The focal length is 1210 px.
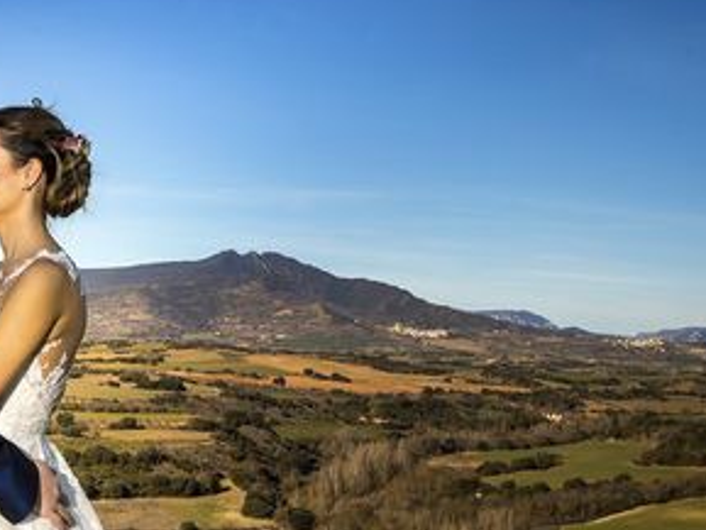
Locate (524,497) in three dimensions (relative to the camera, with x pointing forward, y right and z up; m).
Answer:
(79.02, 10.87, -14.90)

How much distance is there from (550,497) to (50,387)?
76.5 meters

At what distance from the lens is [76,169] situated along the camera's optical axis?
4556mm

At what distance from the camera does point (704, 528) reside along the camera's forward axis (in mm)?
66916

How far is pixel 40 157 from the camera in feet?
14.6

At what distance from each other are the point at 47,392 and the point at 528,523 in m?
67.6

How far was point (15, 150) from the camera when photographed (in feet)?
14.4

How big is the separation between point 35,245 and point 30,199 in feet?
0.59

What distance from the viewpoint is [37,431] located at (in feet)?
14.1

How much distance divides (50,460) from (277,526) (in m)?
74.7

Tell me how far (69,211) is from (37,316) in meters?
0.61

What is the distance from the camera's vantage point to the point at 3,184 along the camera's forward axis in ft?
14.4

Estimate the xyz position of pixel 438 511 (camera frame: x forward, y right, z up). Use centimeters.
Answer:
(7521, 518, -1517)

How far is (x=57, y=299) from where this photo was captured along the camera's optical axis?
4.17 m

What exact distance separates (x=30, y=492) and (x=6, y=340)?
0.53m

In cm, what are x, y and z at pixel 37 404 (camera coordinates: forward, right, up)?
(426, -113, -50)

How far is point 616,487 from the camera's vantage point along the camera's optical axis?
7992 cm

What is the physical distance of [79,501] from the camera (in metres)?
4.40
